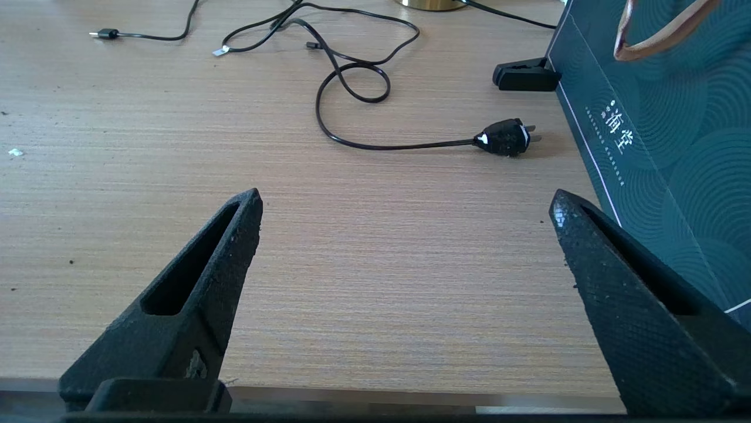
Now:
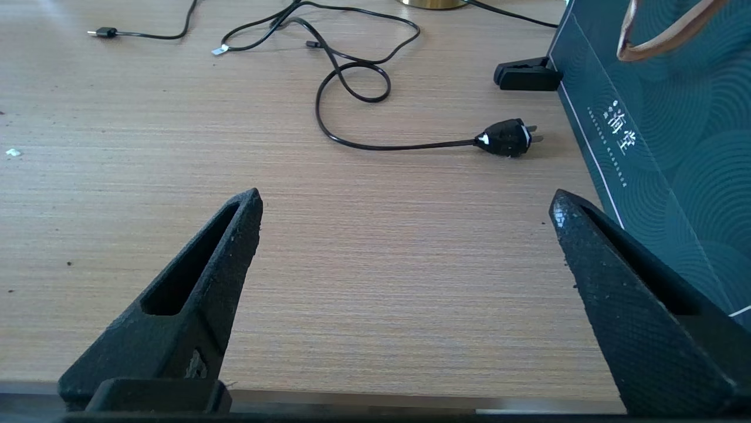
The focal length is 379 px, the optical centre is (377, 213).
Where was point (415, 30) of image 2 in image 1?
[415, 31]
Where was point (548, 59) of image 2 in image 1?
[546, 59]
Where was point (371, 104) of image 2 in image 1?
[370, 105]
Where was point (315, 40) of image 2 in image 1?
[316, 41]
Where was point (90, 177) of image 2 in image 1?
[92, 177]
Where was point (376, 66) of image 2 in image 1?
[376, 66]
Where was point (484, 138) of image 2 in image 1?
[483, 138]
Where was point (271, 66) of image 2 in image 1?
[271, 66]
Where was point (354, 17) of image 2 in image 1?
[354, 18]
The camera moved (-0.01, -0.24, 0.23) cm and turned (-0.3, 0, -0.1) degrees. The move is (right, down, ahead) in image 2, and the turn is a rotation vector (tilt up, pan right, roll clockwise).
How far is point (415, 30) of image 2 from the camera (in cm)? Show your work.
In image 1: (415, 31)
Lens distortion: small
Corrected for the turn = (415, 31) rotated by (0.3, 0, 0.1) degrees = (415, 29)
Disparity in y = 29 - 30 = -1 px, too small to triangulate
Depth by eye ≈ 45.0 cm
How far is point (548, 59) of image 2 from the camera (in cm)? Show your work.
In image 1: (546, 59)
Lens distortion: small
Corrected for the turn = (546, 59) rotated by (0.3, 0, 0.1) degrees = (547, 57)
Disparity in y = 57 - 59 = -2 px, too small to triangulate
Depth by eye ≈ 39.5 cm
